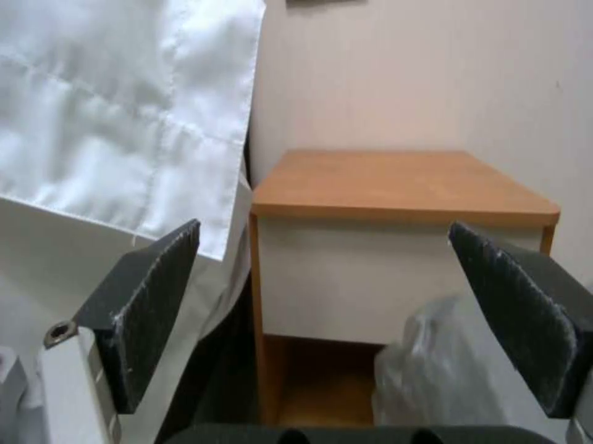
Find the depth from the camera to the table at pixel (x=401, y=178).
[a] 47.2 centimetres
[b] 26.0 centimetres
a
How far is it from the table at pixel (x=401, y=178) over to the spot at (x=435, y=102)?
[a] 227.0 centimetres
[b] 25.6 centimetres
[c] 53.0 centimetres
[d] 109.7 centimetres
b
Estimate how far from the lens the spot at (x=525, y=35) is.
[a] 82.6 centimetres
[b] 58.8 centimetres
b
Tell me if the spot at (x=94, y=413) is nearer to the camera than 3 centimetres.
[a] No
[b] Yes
a
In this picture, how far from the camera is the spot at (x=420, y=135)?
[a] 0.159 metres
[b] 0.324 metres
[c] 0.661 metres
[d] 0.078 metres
c
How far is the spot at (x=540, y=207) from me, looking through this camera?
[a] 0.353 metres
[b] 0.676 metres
a
